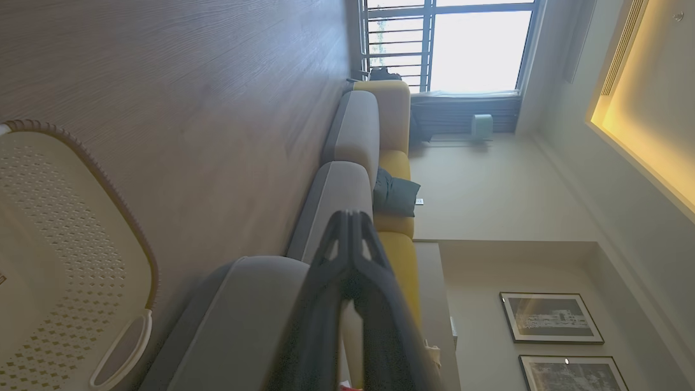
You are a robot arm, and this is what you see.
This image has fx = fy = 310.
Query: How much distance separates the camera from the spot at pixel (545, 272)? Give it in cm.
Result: 250 cm
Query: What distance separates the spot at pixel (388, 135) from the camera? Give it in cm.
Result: 293 cm
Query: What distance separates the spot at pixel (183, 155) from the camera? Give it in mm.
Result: 749 mm
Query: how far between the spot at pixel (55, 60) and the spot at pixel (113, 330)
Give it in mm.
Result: 400 mm
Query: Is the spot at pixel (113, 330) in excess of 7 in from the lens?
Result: Yep
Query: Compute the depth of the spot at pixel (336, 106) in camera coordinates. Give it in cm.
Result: 258 cm
